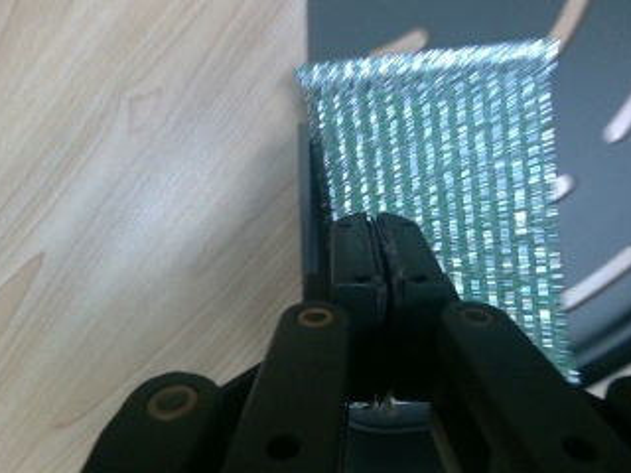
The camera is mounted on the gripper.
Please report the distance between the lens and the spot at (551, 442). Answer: 4.7 centimeters
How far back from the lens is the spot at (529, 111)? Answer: 15.7 centimeters
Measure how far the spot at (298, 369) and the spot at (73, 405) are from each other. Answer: 16.9 centimeters
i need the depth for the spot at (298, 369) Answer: 6.1 centimeters
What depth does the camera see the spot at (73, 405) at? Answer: 18.6 centimeters
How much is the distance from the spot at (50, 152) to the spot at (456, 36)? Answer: 16.9 centimeters
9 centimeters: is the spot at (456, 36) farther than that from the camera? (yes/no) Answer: Yes
